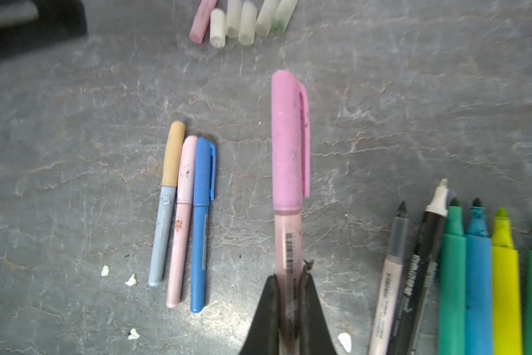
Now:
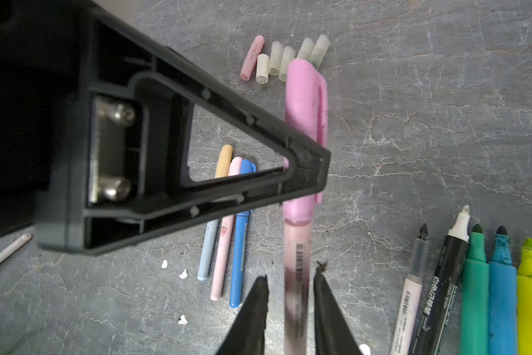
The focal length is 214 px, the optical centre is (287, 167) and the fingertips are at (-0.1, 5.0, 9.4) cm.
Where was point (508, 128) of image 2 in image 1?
[481, 98]
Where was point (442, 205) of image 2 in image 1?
[420, 180]
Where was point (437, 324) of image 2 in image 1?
[418, 303]
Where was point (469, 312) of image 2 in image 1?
[447, 287]
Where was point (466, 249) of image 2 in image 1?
[445, 224]
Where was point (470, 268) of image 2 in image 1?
[448, 243]
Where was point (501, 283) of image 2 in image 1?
[477, 255]
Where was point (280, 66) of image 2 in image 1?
[239, 26]
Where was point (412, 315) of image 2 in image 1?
[393, 297]
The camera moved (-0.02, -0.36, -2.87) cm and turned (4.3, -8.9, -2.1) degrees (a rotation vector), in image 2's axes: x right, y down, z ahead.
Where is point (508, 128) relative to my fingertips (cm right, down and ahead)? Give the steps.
Match in image 1: (481, 98)
Lens distortion: small
Corrected for the turn = (481, 98) rotated by (-4.3, 8.9, 2.1) degrees = (549, 114)
Disparity in x = 549 − 508 = 41 px
Pixels from centre = 549 − 287 = 262 px
Depth = (focal length × move right − pixels from centre × move ahead) ÷ disparity = (214 × (-0.02) − 262 × (-2.87)) ÷ 41 = (-4.28 − (-751.94)) ÷ 41 = 747.66 ÷ 41 = 18.2 cm
Right of the camera ≈ 18.8 cm
Down from the camera ≈ -3.1 cm
From the fingertips = (right, down, depth) − fingertips = (18.8, -3.1, 18.2) − (-0.1, 5.0, 9.4) = (18.9, -8.1, 8.8) cm
Between the fingers? no
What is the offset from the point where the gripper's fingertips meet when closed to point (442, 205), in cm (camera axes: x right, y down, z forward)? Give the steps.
Match in image 1: (420, 180)
Lens distortion: small
Corrected for the turn = (420, 180) rotated by (-4.3, 8.9, 2.1) degrees = (472, 205)
Disparity in x = 472 − 442 = 30 px
Pixels from centre = 472 − 287 = 185 px
Depth = (focal length × move right − pixels from centre × move ahead) ÷ disparity = (214 × (-0.02) − 185 × (-2.87)) ÷ 30 = (-4.28 − (-530.95)) ÷ 30 = 526.67 ÷ 30 = 17.6 cm
Right of the camera ≈ 12.7 cm
Down from the camera ≈ 2.9 cm
From the fingertips = (right, down, depth) − fingertips = (12.7, 2.9, 17.6) − (-0.1, 5.0, 9.4) = (12.8, -2.1, 8.2) cm
Between the fingers? no
